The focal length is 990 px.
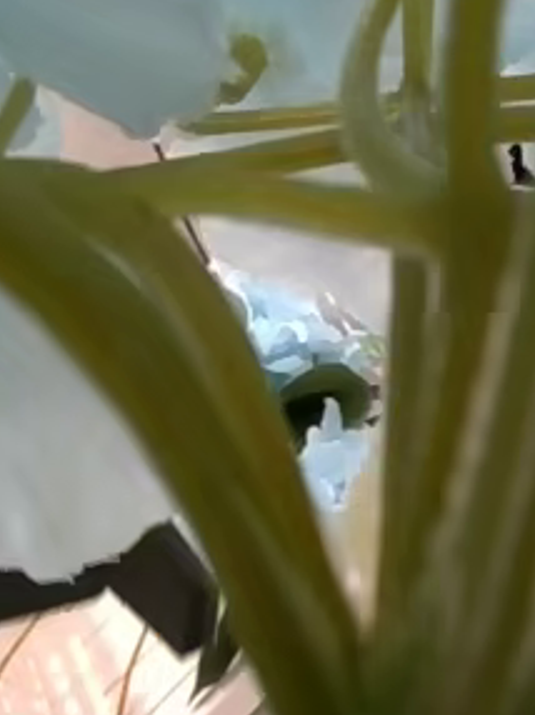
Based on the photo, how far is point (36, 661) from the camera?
27.51 inches

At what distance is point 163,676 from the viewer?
61.6 centimetres

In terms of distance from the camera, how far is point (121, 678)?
641mm

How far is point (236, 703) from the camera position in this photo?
52.8 centimetres

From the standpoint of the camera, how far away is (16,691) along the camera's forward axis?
65.3 centimetres
